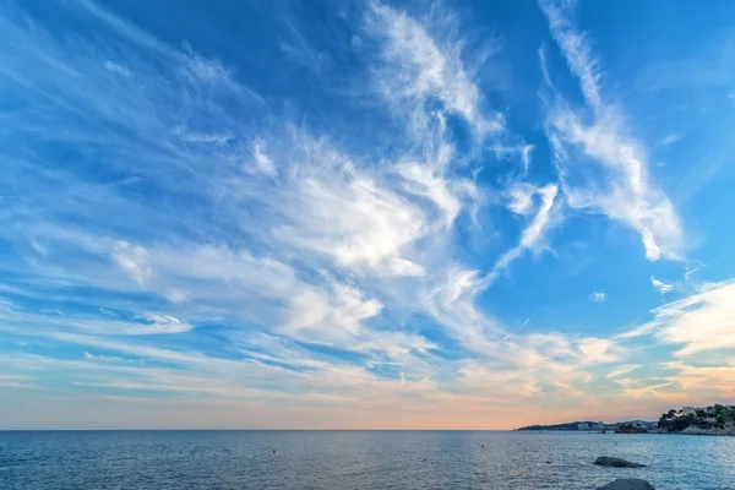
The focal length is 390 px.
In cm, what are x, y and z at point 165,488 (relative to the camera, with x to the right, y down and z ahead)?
(-3655, 4411, 6994)

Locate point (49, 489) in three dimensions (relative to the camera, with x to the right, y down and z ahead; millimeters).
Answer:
(-56787, 43657, 68875)

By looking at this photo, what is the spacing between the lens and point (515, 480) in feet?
260

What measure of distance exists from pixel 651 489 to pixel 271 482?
65.3 metres

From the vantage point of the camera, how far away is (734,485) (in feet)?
230

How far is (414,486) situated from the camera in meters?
71.1

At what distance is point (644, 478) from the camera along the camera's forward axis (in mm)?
78812

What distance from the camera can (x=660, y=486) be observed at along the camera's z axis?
69.4m

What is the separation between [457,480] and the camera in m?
79.1

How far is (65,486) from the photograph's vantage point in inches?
2790

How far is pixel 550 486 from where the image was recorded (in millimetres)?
71500

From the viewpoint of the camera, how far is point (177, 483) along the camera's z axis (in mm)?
75688

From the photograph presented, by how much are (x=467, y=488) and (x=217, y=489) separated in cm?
4483

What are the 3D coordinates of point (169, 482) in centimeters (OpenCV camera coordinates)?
(-3951, 4734, 7700)
